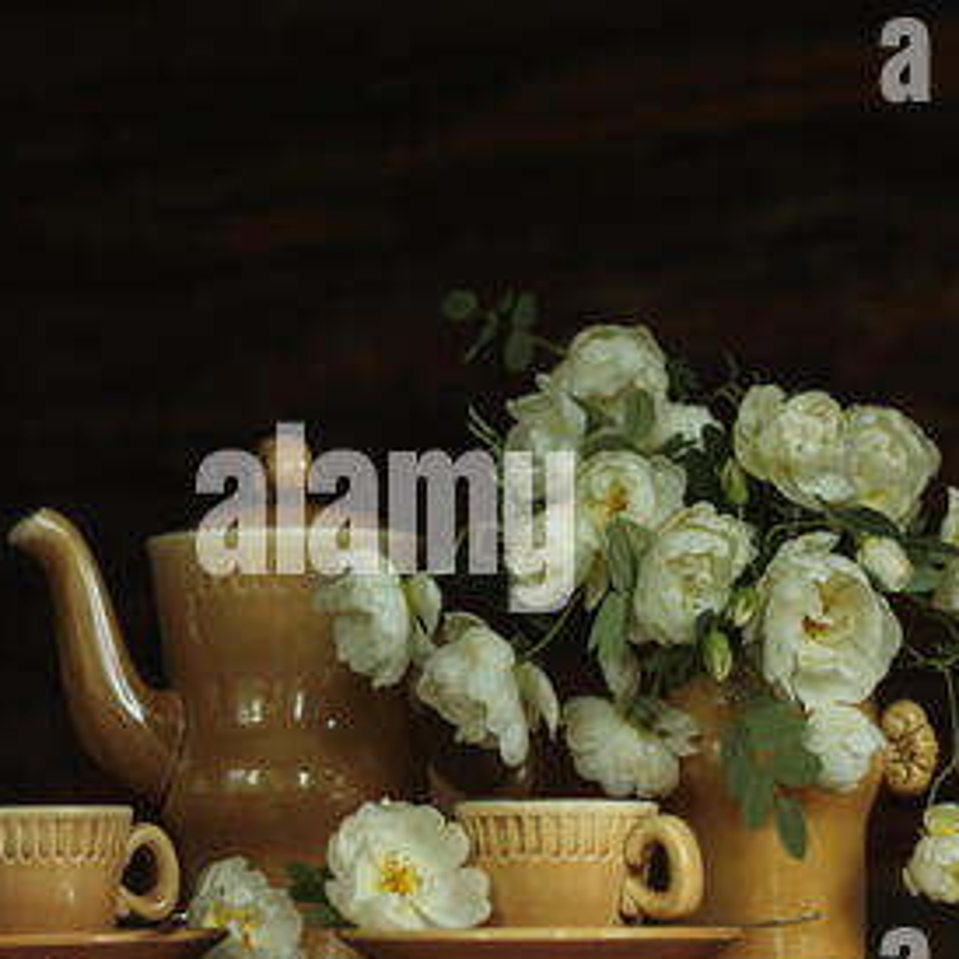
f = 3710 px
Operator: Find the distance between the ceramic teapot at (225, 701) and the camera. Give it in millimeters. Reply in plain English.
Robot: The camera sees the ceramic teapot at (225, 701) at a depth of 1395 mm.
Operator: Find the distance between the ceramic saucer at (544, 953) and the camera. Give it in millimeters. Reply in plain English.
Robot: Measured from the camera, the ceramic saucer at (544, 953) is 1256 mm away.
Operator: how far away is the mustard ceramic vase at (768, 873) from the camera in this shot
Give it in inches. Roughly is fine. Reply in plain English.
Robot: The camera is separated from the mustard ceramic vase at (768, 873) by 53 in.
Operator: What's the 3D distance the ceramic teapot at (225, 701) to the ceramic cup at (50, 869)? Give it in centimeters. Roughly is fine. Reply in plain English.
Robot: The ceramic cup at (50, 869) lies at a distance from the ceramic teapot at (225, 701) of about 12 cm.
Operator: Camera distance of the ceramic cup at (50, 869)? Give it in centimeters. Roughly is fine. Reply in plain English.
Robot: The distance between the lens and the ceramic cup at (50, 869) is 130 cm.
